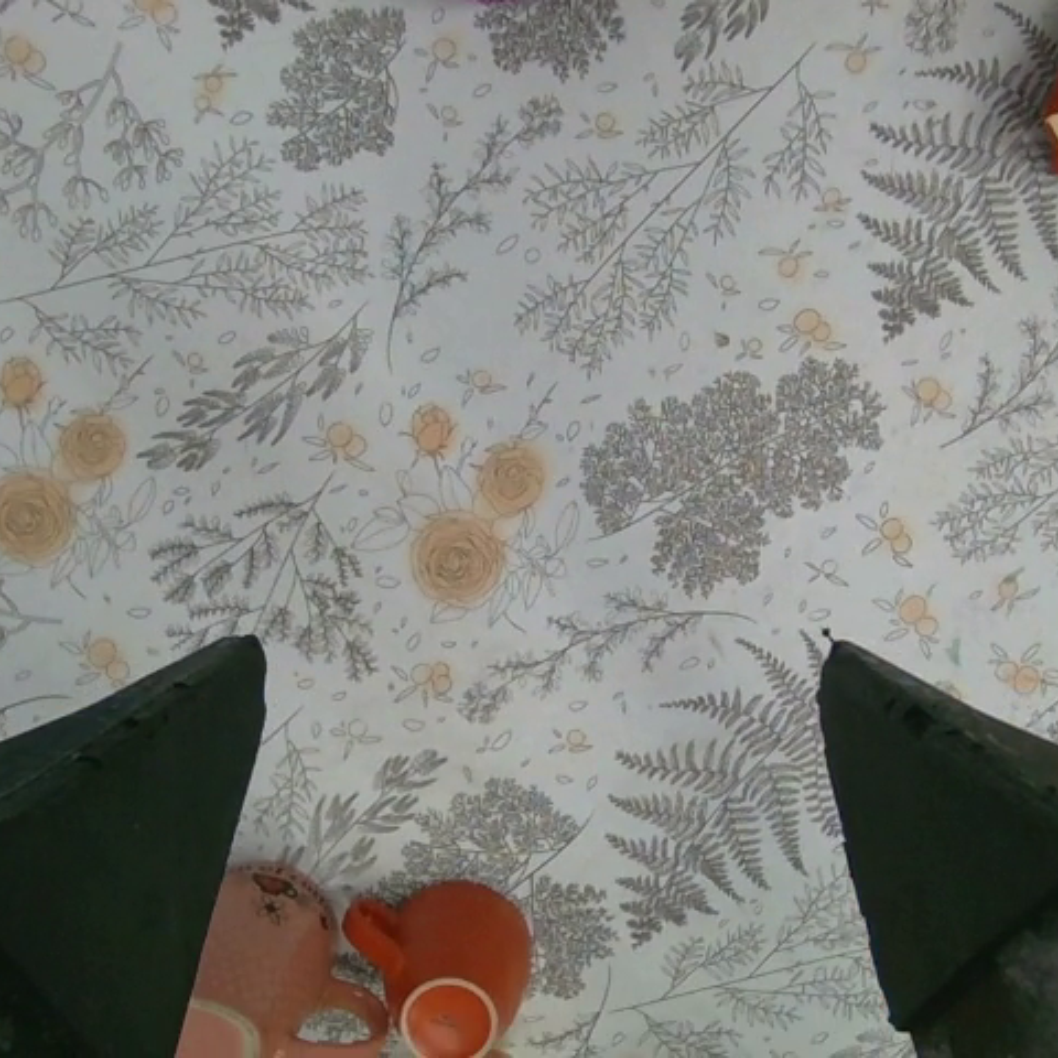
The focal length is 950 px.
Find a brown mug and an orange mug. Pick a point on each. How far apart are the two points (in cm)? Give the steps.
Brown mug: pixel (267, 986), depth ≈ 34.1 cm
Orange mug: pixel (444, 942), depth ≈ 37.4 cm
Offset across the image ≈ 6.0 cm
Depth offset = 37.4 − 34.1 = 3.3 cm
Total distance = √(offset across the image² + depth offset²) = √(6.0² + 3.3²) = 6.8 cm
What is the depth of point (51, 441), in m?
0.40
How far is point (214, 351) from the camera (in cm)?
39.3
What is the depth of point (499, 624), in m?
0.41
